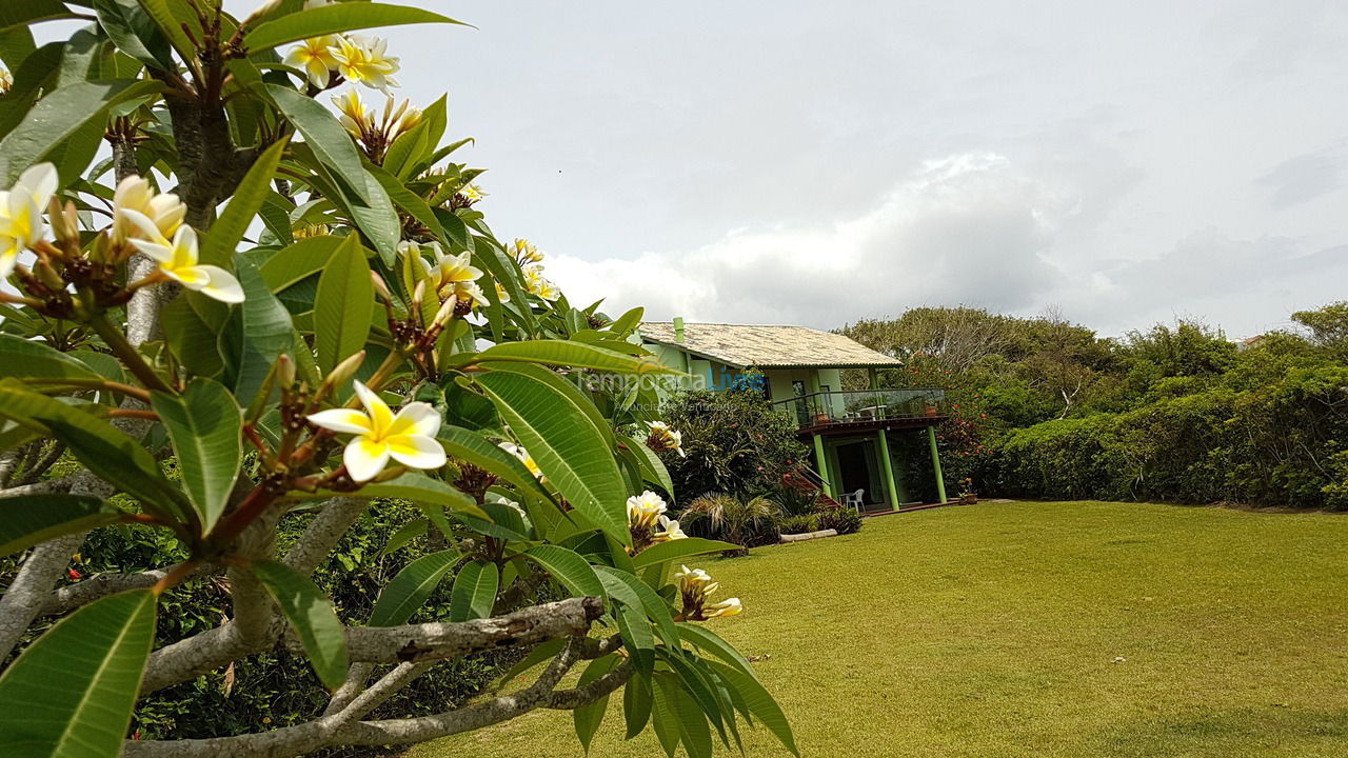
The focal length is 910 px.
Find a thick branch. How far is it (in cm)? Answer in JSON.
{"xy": [473, 633], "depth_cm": 123.3}
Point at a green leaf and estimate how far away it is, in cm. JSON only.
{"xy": [573, 356], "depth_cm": 120.9}
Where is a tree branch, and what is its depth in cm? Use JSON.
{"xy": [398, 725], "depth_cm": 135.7}
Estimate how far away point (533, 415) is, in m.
1.20
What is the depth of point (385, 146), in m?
1.39
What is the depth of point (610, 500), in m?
1.18
